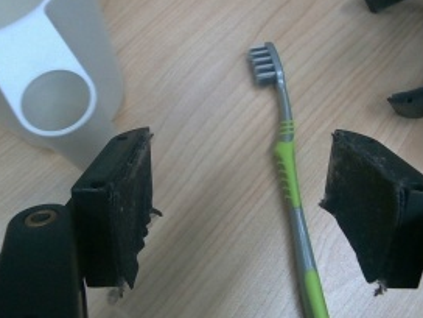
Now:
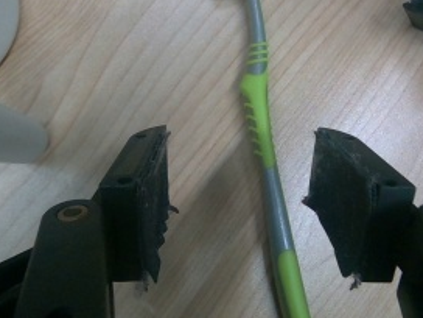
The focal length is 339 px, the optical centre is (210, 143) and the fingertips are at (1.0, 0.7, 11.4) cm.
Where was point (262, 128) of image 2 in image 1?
[291, 179]
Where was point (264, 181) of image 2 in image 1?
[293, 217]
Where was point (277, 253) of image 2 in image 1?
[304, 271]
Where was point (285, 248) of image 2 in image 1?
[309, 268]
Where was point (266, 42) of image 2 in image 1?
[292, 120]
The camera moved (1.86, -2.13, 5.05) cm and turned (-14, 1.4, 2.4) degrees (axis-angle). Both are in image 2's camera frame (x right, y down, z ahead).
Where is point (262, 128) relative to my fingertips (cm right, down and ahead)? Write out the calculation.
Same point in image 1: (291, 179)
Lens distortion: small
With the camera's turn undone = (291, 179) rotated by (14, -1.4, -2.4) degrees = (282, 93)
Shift in y = 93 − 128 = -35 px
Pixels from centre = 93 − 143 = -50 px
Depth = (focal length × move down − pixels from centre × move ahead) / shift = (339 × (-2.13) − (-50) × 5.05) / (-35) = (-722.07 − (-252.5)) / (-35) = -469.57 / (-35) = 13.4 cm
Right of the camera = (x − centre x) × depth / focal length = (262 − 210) × 13.4 / 339 = 2.1 cm
Down from the camera = (y − centre y) × depth / focal length = (128 − 143) × 13.4 / 339 = -0.6 cm
From the fingertips = (right, down, depth) − fingertips = (2.1, -0.6, 13.4) − (1.0, 0.7, 11.4) = (1.1, -1.3, 2.0) cm
If I closed now, would that point be between the fingertips? no
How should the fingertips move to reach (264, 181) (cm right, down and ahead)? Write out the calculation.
Same point in image 1: (293, 217)
Lens distortion: small
With the camera's turn undone = (293, 217) rotated by (14, -1.4, -2.4) degrees = (284, 130)
Shift in y = 130 − 181 = -51 px
Pixels from centre = 130 − 143 = -13 px
Depth = (focal length × move down − pixels from centre × move ahead) / shift = (339 × (-2.13) − (-13) × 5.05) / (-51) = (-722.07 − (-65.65)) / (-51) = -656.42 / (-51) = 12.9 cm
Right of the camera = (x − centre x) × depth / focal length = (264 − 210) × 12.9 / 339 = 2.1 cm
Down from the camera = (y − centre y) × depth / focal length = (181 − 143) × 12.9 / 339 = 1.4 cm
From the fingertips = (right, down, depth) − fingertips = (2.1, 1.4, 12.9) − (1.0, 0.7, 11.4) = (1.1, 0.7, 1.5) cm
If I closed now, would that point be between the fingertips? maybe
